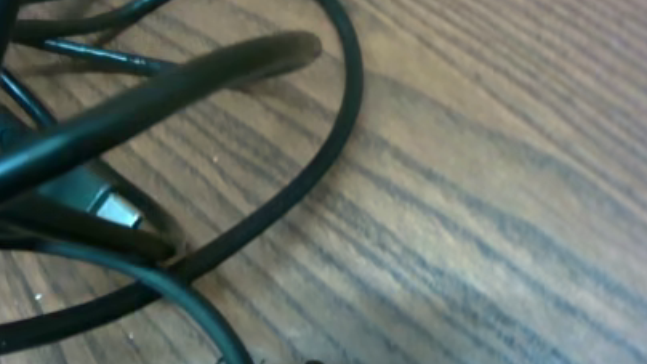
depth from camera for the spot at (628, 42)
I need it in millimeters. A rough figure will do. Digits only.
146

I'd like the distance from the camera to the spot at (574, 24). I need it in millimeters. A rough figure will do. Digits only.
151

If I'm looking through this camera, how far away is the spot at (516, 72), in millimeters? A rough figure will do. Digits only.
145

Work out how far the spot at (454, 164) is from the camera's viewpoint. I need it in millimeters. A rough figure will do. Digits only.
135

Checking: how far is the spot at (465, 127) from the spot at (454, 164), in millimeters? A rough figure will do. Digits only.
11

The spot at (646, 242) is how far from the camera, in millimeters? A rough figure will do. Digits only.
122

